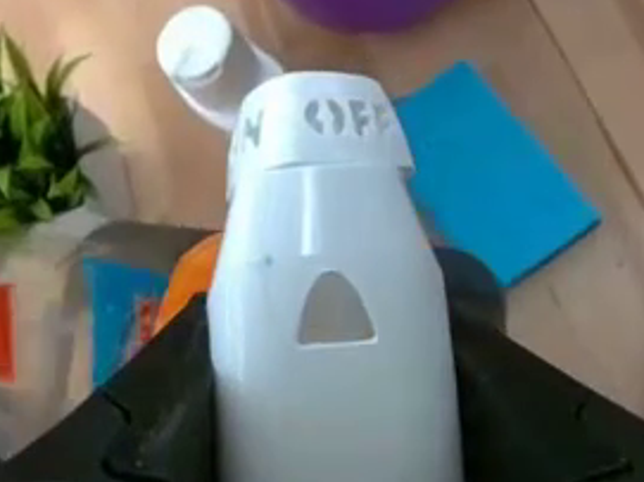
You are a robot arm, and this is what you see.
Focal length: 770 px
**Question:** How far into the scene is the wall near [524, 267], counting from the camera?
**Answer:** not in this picture

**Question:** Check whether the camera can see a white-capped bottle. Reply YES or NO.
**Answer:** YES

